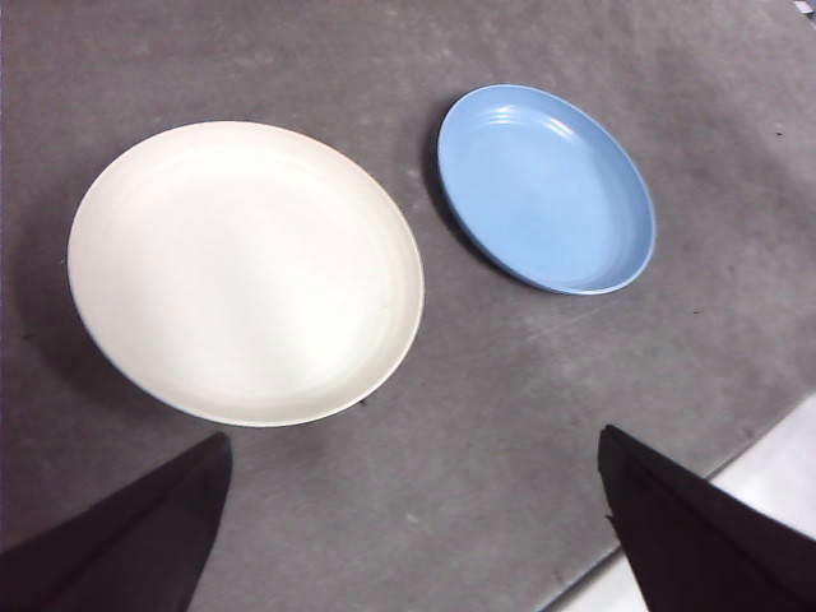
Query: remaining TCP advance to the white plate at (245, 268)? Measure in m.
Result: 0.242
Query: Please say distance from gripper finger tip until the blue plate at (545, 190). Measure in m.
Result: 0.403
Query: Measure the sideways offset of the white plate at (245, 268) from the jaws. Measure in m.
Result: left by 0.109
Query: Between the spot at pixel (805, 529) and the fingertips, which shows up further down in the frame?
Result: the spot at pixel (805, 529)
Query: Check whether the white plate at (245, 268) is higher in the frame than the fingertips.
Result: yes
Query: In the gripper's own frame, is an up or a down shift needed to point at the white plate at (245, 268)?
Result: down
